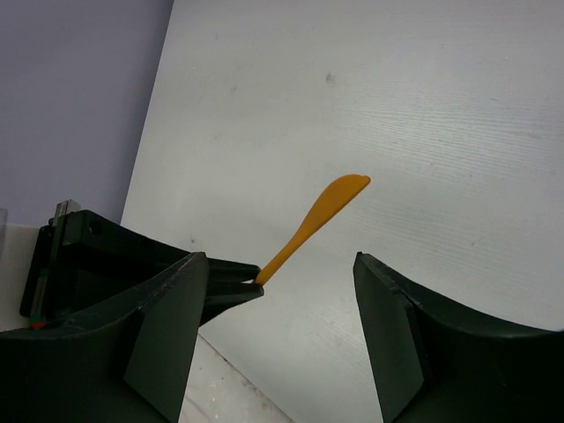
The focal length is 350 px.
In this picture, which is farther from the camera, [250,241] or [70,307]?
[250,241]

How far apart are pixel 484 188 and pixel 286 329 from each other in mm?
291

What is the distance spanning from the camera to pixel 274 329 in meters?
0.477

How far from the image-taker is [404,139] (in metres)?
0.385

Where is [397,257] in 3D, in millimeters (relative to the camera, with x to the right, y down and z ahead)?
(129, 52, 376)

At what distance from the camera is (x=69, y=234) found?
18.0 centimetres

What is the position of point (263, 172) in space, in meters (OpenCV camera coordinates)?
(-0.024, -0.056, 0.522)

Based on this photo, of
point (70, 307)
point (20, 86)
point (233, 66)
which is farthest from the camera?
point (20, 86)

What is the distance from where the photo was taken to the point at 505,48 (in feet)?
1.080

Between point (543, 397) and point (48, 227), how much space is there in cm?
21.9

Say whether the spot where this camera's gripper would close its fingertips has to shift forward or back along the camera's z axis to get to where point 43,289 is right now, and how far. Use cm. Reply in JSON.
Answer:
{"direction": "forward", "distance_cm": 2.4}

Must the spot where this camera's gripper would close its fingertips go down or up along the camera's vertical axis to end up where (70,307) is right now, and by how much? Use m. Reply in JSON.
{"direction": "down", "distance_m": 0.026}

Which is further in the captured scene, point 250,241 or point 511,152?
point 250,241

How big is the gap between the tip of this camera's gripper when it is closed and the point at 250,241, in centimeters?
37.8

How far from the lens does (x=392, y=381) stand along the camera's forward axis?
96 mm

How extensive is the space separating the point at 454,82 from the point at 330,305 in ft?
0.929

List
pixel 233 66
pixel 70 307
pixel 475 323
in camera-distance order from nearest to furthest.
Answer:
pixel 475 323, pixel 70 307, pixel 233 66

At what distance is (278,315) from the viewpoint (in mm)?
475

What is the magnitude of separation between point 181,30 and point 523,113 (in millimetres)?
659

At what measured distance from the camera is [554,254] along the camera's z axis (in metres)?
0.289

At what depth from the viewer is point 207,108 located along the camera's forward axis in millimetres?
632

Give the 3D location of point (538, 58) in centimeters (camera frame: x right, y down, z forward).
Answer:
(23.5, -13.7, 31.1)

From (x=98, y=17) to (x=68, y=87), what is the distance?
156mm

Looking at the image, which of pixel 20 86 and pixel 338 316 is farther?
pixel 20 86

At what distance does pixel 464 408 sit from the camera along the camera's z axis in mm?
64

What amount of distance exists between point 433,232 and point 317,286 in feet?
0.513

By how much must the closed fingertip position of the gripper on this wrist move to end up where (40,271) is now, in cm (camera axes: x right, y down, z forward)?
(-12.9, 1.3, 3.7)
